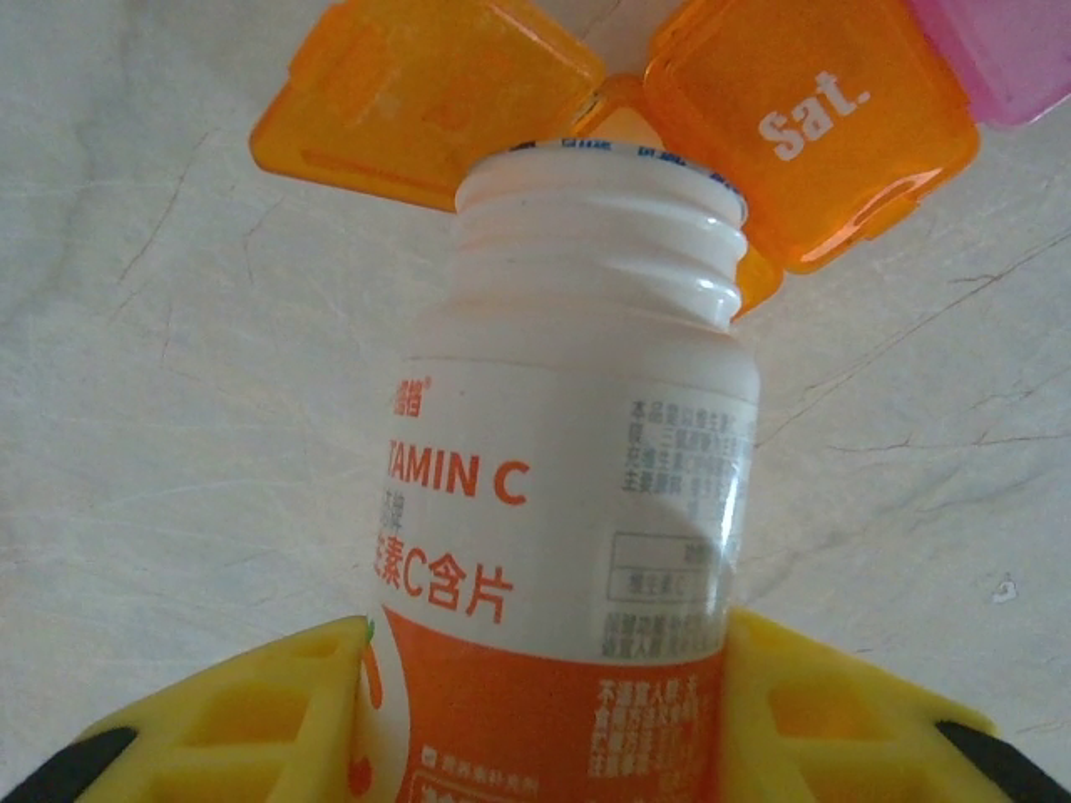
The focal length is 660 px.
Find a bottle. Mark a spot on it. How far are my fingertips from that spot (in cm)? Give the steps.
Where the fingertips would meet: pixel (531, 652), depth ≈ 9.3 cm
Bottle: pixel (571, 459), depth ≈ 6.2 cm
Ahead = object depth − fingertip depth = 6.2 − 9.3 = -3.1 cm
Right of the fingertips ≈ 0.3 cm
Down from the fingertips ≈ -3.0 cm
Distance = √(ahead² + right² + down²) = √((-3.1)² + 0.3² + (-3.0)²) = 4.3 cm
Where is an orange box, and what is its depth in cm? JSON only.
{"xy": [820, 101], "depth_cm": 8.1}
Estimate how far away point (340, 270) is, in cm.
12.9
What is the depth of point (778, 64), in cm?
7.9
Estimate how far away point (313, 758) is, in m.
0.063
